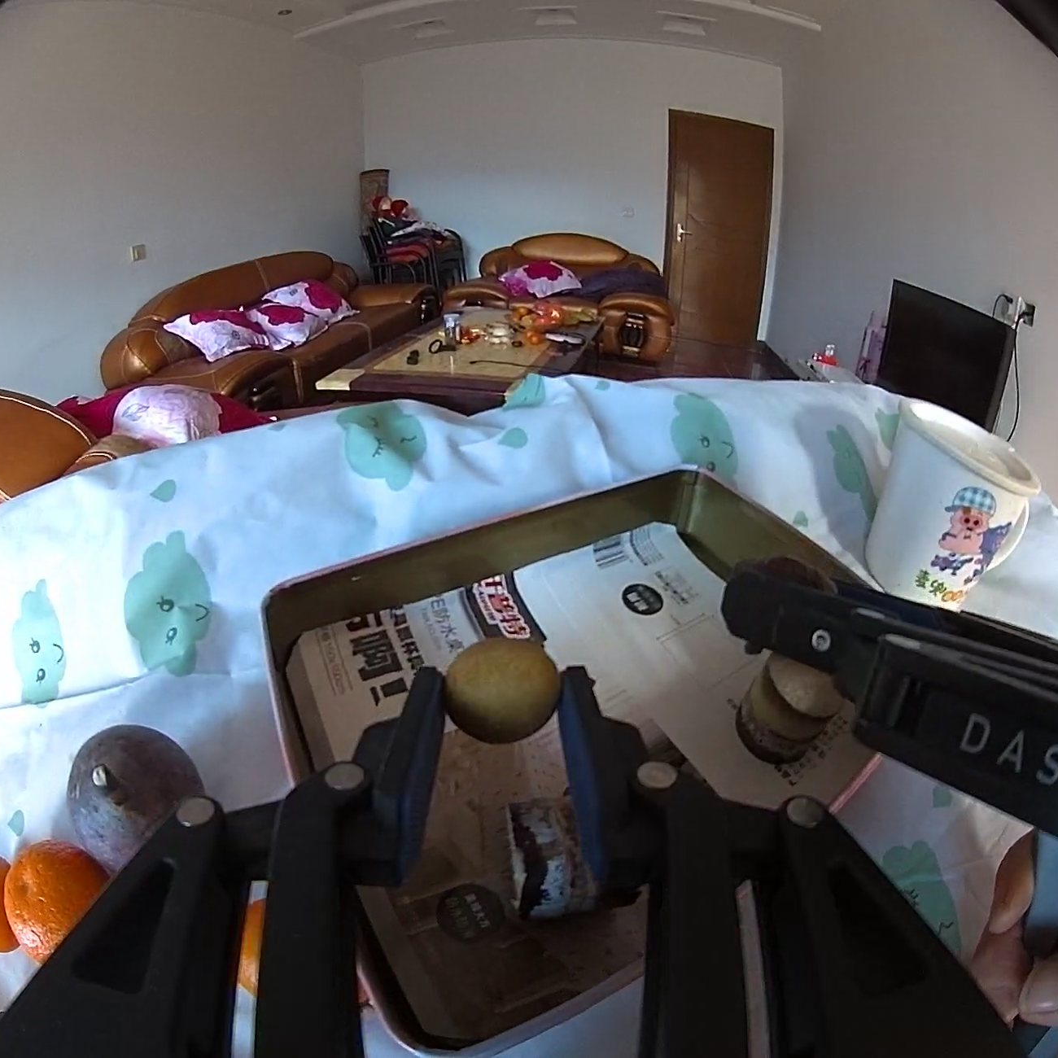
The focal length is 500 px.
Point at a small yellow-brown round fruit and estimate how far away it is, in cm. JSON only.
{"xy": [502, 690], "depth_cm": 10.7}
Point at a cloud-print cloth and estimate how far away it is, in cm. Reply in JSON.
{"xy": [189, 530], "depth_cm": 18.8}
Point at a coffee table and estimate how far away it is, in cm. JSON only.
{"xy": [465, 351], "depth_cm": 167.4}
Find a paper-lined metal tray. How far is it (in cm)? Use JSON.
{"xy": [465, 562], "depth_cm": 19.6}
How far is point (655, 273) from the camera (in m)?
3.118
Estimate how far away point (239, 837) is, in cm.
6.3
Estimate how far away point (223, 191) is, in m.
2.082
